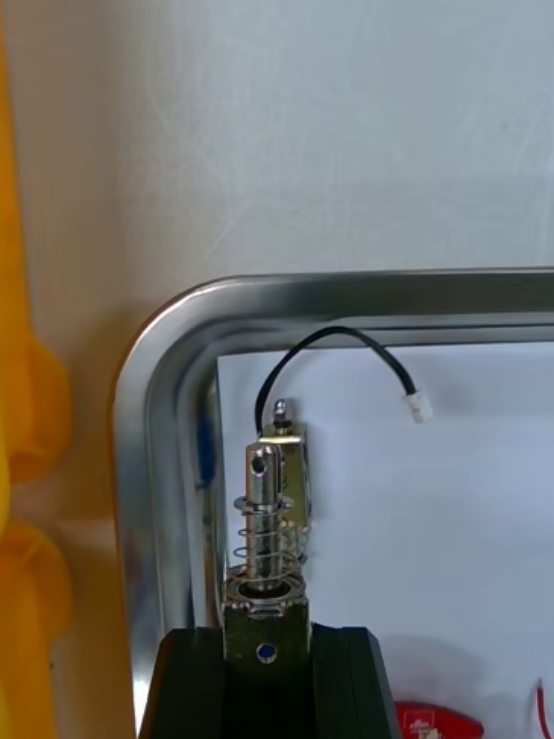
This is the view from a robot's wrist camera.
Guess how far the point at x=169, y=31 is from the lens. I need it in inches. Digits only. 6.9
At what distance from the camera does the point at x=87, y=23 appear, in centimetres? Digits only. 17.4
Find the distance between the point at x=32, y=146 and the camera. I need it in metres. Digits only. 0.179
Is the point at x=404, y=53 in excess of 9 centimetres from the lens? Yes
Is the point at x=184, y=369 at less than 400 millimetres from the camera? Yes
